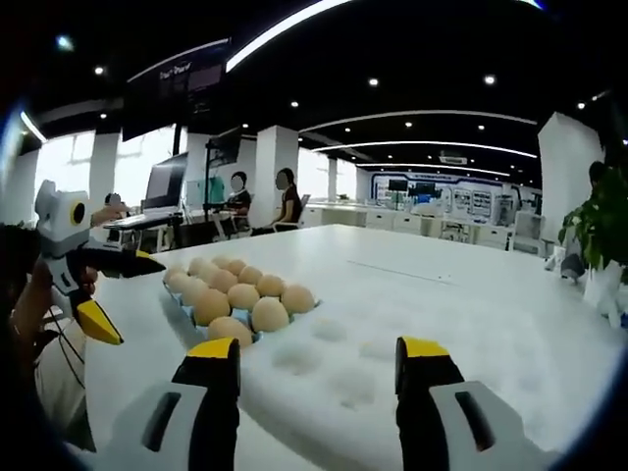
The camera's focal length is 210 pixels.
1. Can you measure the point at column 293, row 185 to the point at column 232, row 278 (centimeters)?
226 centimeters
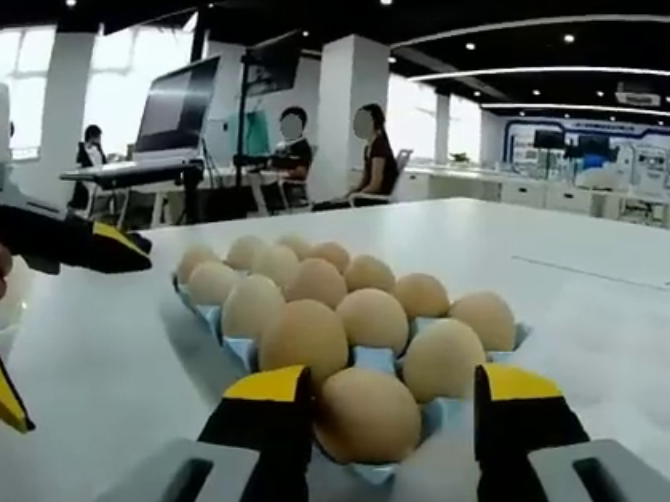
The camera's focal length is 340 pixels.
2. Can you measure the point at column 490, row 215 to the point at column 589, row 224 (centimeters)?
27 centimeters
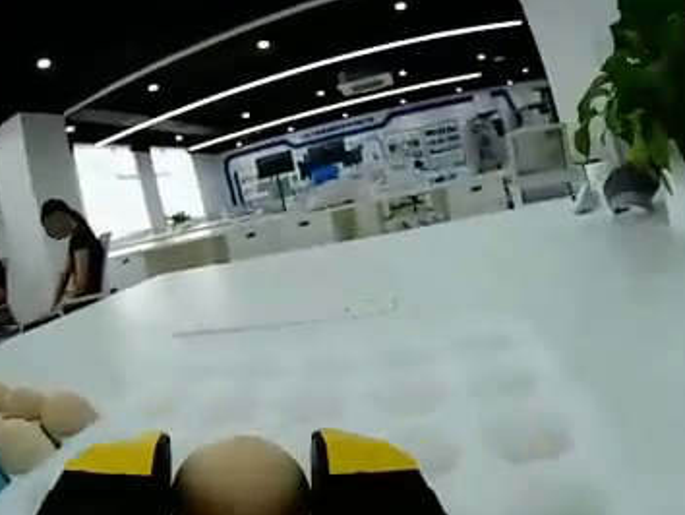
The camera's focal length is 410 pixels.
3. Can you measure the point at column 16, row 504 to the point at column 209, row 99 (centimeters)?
570 centimeters
